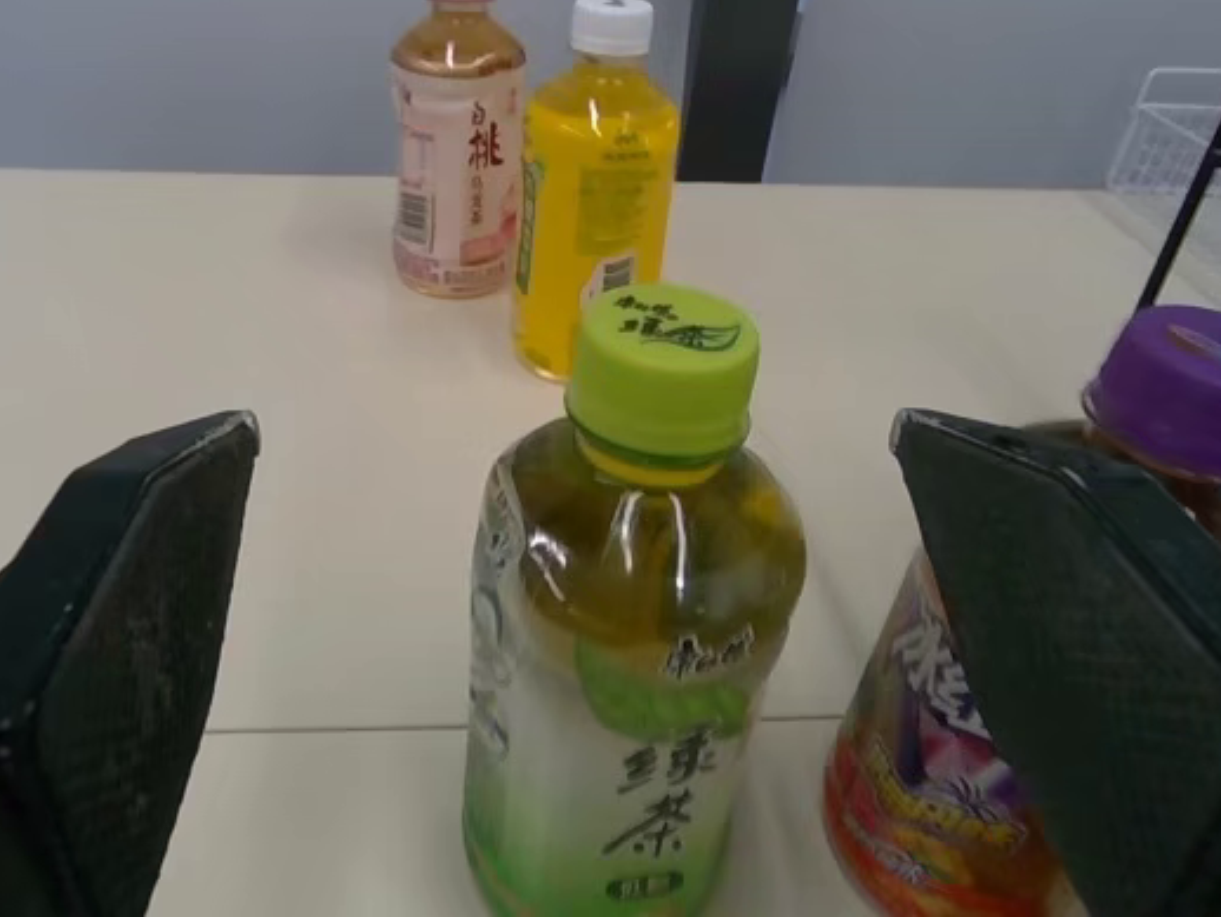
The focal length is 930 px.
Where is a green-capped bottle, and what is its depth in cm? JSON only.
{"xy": [630, 609], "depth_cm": 15.1}
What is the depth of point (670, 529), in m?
0.153
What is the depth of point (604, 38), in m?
0.333
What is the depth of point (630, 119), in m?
0.339
